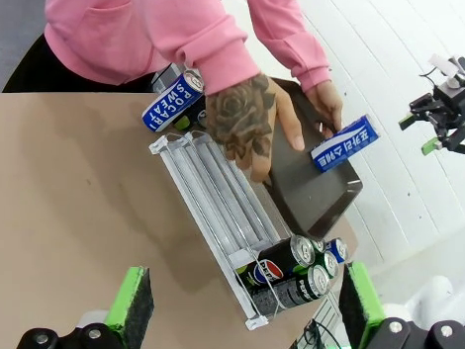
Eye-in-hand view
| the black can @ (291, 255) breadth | 0.056 m |
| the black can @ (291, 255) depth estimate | 0.530 m |
